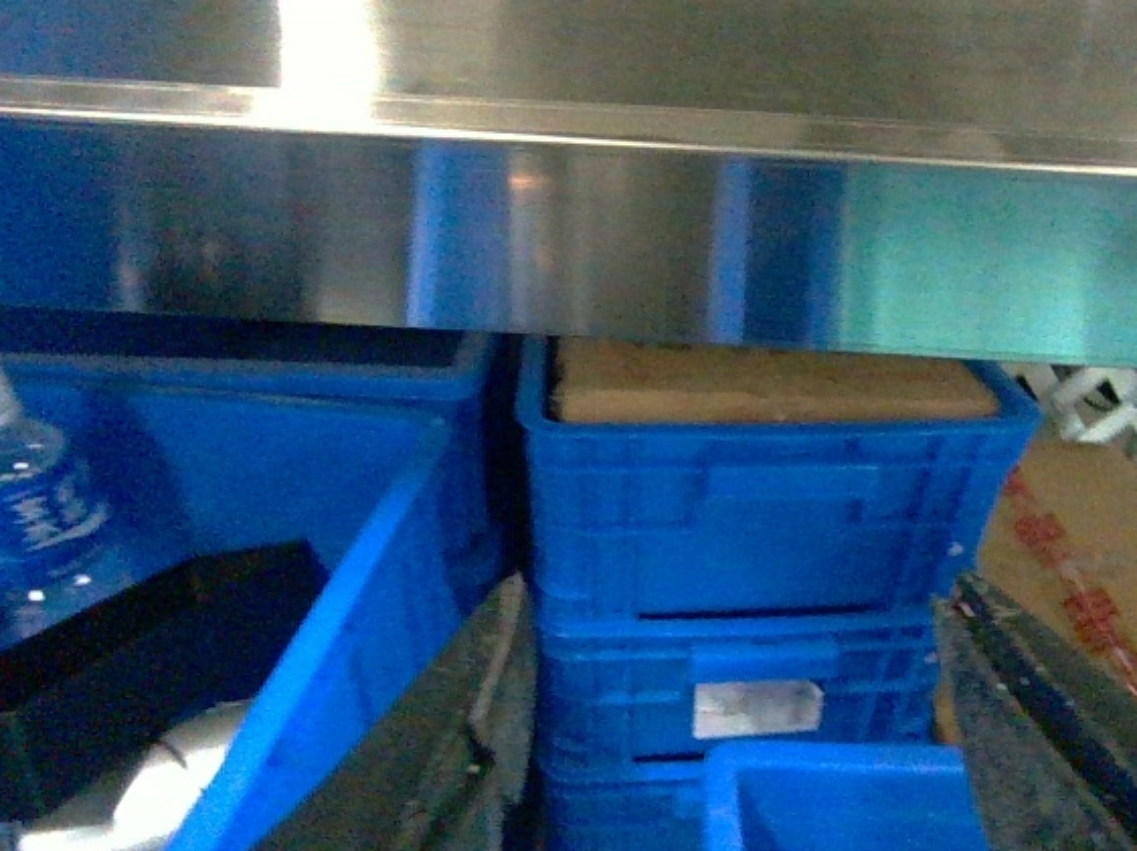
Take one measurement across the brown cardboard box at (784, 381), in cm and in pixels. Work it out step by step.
Actual size ≈ 28.2 cm
Endpoints: (559, 381), (978, 381)
Size in pixels = 978 - 559 = 419 px
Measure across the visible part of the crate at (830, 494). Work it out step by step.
Actual size ≈ 30.5 cm
Endpoints: (530, 478), (994, 504)
Size in pixels = √((994 - 530)² + (504 - 478)²) = 465 px
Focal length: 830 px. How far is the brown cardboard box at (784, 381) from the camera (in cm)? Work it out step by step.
Distance from the camera = focal length × actual size / size in pixels = 830 × 28.2 / 419 = 55.9 cm
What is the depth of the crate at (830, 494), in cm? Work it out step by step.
Distance from the camera = focal length × actual size / size in pixels = 830 × 30.5 / 465 = 54.4 cm
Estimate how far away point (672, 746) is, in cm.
63.6
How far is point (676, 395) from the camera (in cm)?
51.6
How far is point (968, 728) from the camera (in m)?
0.089
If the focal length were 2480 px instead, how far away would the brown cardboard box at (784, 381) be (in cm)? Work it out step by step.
Distance from the camera = focal length × actual size / size in pixels = 2480 × 28.2 / 419 = 166.9 cm
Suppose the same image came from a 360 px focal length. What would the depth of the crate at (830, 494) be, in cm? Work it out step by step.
Distance from the camera = focal length × actual size / size in pixels = 360 × 30.5 / 465 = 23.6 cm
